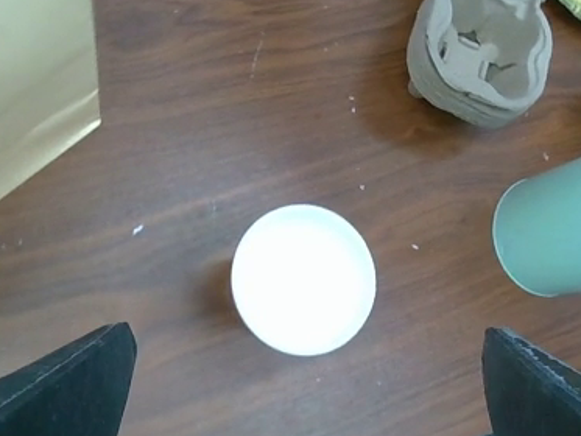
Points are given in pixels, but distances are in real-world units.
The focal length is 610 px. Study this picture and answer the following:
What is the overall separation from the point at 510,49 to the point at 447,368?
26.5cm

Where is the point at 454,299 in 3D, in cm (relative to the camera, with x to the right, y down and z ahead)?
(13.4, 6.7, 48.6)

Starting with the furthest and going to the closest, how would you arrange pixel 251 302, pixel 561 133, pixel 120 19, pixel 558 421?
pixel 561 133 > pixel 120 19 > pixel 251 302 > pixel 558 421

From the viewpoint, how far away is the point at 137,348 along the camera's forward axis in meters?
0.412

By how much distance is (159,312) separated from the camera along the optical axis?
0.421 m

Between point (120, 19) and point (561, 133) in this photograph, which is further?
point (561, 133)

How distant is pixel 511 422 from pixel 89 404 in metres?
0.086

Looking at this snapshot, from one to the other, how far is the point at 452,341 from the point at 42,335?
0.987ft

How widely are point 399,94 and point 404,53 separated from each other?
0.124 feet

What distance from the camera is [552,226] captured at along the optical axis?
441 millimetres

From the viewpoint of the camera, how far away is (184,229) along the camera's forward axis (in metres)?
0.437

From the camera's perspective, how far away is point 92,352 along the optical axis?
0.414ft

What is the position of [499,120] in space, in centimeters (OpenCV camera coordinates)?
(16.1, -7.5, 45.9)

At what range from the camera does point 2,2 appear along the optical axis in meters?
0.238

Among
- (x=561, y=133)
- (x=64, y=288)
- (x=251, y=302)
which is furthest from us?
(x=561, y=133)

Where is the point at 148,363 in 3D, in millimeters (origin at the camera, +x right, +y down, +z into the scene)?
(-95, 98, 412)

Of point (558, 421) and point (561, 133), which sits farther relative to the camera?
point (561, 133)

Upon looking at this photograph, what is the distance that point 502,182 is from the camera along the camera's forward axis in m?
0.522

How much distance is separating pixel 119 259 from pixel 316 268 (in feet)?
0.474

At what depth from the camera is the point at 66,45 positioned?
304mm

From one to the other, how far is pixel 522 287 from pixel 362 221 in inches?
6.12

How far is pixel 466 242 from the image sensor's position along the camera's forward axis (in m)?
0.500

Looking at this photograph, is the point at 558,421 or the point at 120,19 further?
the point at 120,19
